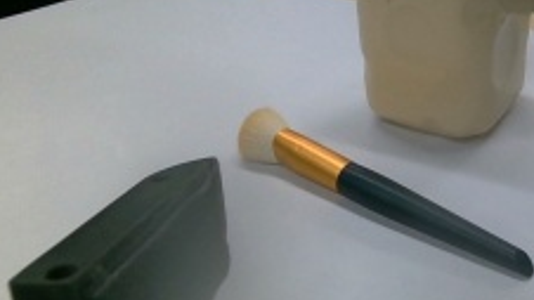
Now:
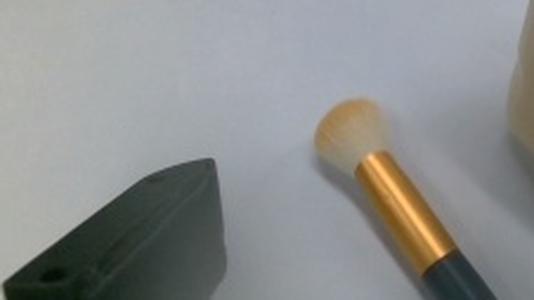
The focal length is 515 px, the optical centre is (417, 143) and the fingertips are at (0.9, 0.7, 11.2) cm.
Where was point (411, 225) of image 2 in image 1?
[316, 158]
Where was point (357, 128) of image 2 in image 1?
[267, 120]
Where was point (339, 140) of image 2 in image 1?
[255, 135]
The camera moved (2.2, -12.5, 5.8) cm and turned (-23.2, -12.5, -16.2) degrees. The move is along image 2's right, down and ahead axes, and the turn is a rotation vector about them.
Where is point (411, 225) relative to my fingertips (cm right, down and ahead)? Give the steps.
Same point in image 1: (316, 158)
Lens distortion: small
With the camera's turn undone = (316, 158) rotated by (23.2, 12.5, 16.2) degrees = (457, -72)
Parallax in y = -72 - 225 = -297 px
Pixels from centre = -72 - 143 = -215 px
Depth = (focal length × move down - pixels from centre × move ahead) / parallax = (515 × (-12.5) - (-215) × 5.8) / (-297) = (-6437.5 - (-1247)) / (-297) = -5190.5 / (-297) = 17.5 cm
Right of the camera = (x - centre x) × depth / focal length = (411 - 417) × 17.5 / 515 = -0.2 cm
Down from the camera = (y - centre y) × depth / focal length = (225 - 143) × 17.5 / 515 = 2.8 cm
From the fingertips = (right, down, depth) - fingertips = (-0.2, 2.8, 17.5) - (0.9, 0.7, 11.2) = (-1.1, 2.1, 6.3) cm
Is that point where the fingertips would close? no
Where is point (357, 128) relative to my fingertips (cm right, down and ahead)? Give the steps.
Same point in image 1: (267, 120)
Lens distortion: small
With the camera's turn undone = (267, 120) rotated by (23.2, 12.5, 16.2) degrees = (417, -128)
Parallax in y = -128 - 128 = -256 px
Pixels from centre = -128 - 143 = -271 px
Depth = (focal length × move down - pixels from centre × move ahead) / parallax = (515 × (-12.5) - (-271) × 5.8) / (-256) = (-6437.5 - (-1571.8)) / (-256) = -4865.7 / (-256) = 19.0 cm
Right of the camera = (x - centre x) × depth / focal length = (357 - 417) × 19.0 / 515 = -2.2 cm
Down from the camera = (y - centre y) × depth / focal length = (128 - 143) × 19.0 / 515 = -0.6 cm
From the fingertips = (right, down, depth) - fingertips = (-2.2, -0.6, 19.0) - (0.9, 0.7, 11.2) = (-3.1, -1.3, 7.8) cm
Is that point where the fingertips would close? no
